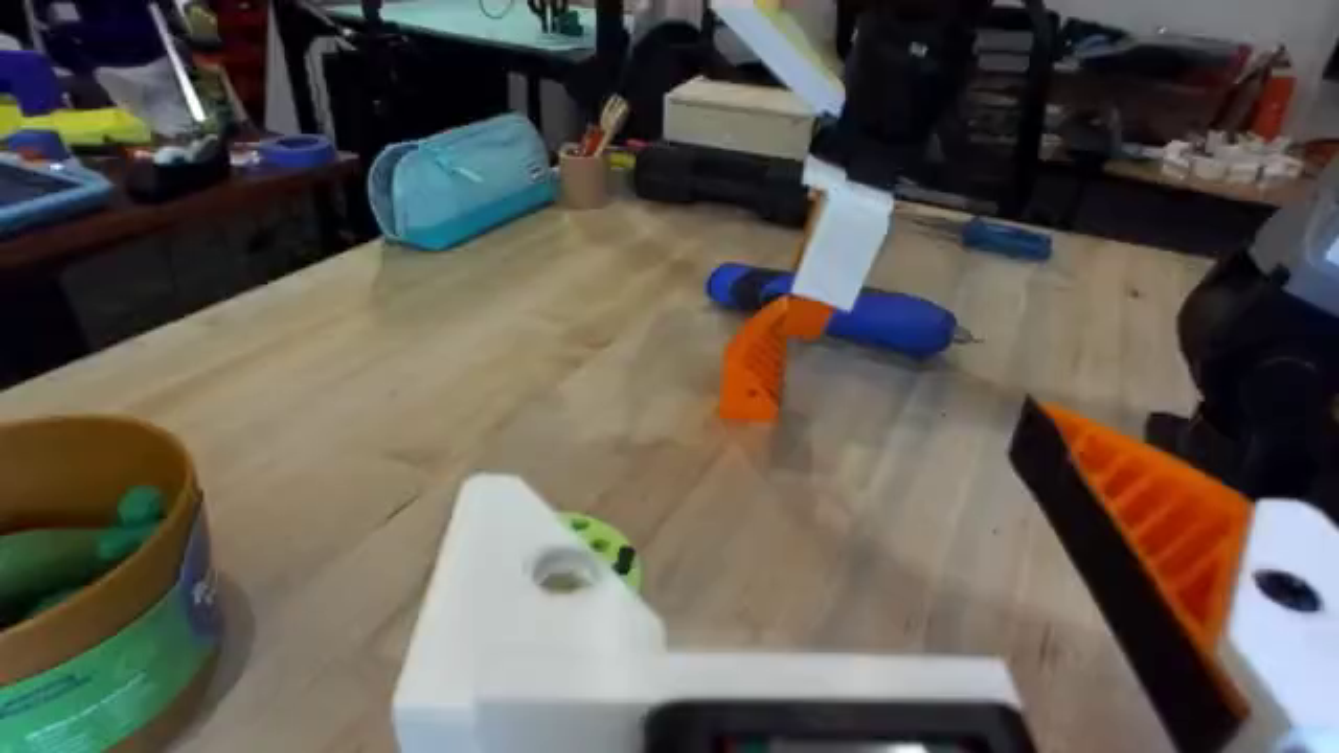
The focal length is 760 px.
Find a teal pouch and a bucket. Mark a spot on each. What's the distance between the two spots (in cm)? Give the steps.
Teal pouch: pixel (463, 178), depth ≈ 76.8 cm
Bucket: pixel (126, 626), depth ≈ 27.5 cm
Offset in the image plane ≈ 29.5 cm
Depth offset = 76.8 - 27.5 = 49.3 cm
Total distance = √(offset in the image plane² + depth offset²) = √(29.5² + 49.3²) = 57.5 cm
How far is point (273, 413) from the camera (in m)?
0.515
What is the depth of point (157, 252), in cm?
256.7
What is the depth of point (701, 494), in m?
0.458
